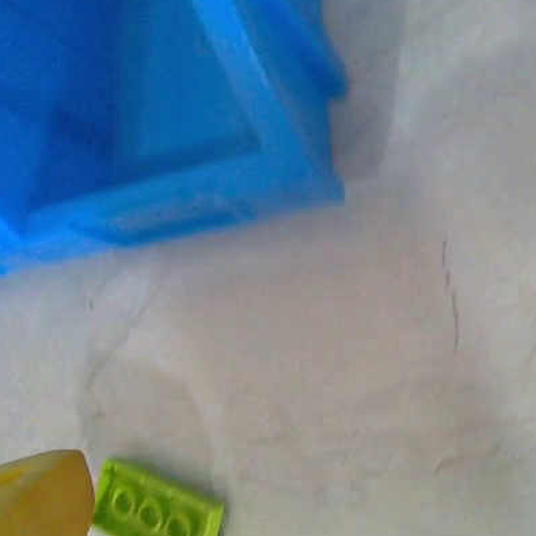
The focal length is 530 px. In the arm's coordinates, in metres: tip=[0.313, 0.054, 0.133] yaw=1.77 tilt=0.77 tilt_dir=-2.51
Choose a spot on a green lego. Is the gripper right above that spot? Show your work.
Green lego: at (158, 519)
Spot straight below the gripper: (444, 434)
Gap right in the picture ≈ -0.128 m
Gap up in the picture ≈ -0.038 m
Picture right, in the arm's axes = (cos(yaw), sin(yaw)) = (cos(1.77), sin(1.77)) = (-0.198, 0.980)
Picture up, in the arm's axes = (-sin(yaw), cos(yaw)) = (-0.980, -0.198)
Move = gap right * picture right + gap up * picture up = -0.128 * (-0.198, 0.980) + (-0.038) * (-0.980, -0.198) = (0.063, -0.118) m
Goal = tip + move = (0.313, 0.054) + (0.063, -0.118) = (0.376, -0.064) m
Distance to move = sqrt(0.063^2 + (-0.118)^2) = 0.134 m
Lined up (within 0.02 m)? 0.134 >= 0.02, so no
